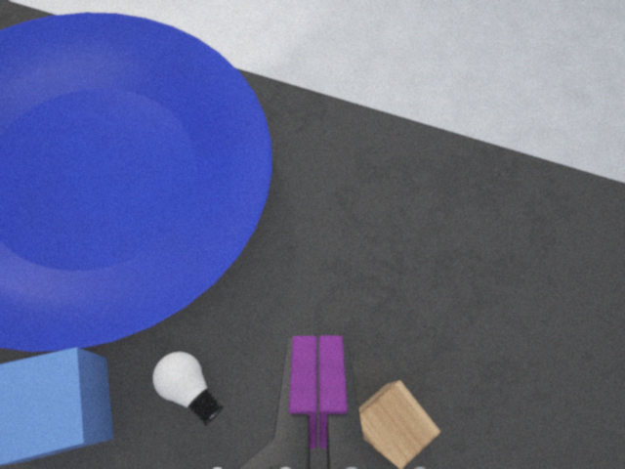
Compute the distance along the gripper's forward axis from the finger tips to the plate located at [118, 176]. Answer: Looks like 176 millimeters.
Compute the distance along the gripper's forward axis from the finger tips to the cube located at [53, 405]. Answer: Looks like 35 millimeters.
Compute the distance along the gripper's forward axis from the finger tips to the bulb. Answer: Looks like 58 millimeters.
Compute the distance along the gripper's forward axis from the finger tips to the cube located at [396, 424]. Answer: Looks like 42 millimeters.
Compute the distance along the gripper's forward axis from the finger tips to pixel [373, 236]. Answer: Looks like 157 millimeters.
